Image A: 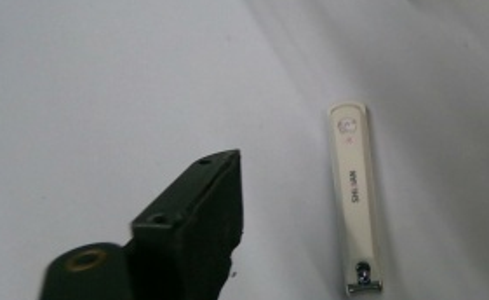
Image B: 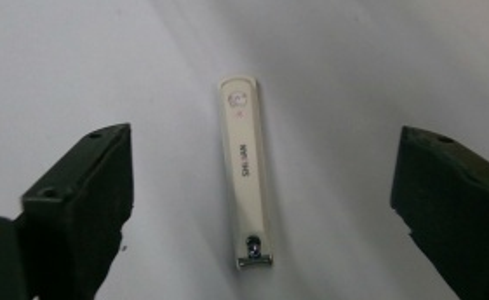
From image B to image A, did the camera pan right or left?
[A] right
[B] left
[B]
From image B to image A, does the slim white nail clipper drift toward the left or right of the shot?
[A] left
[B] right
[B]
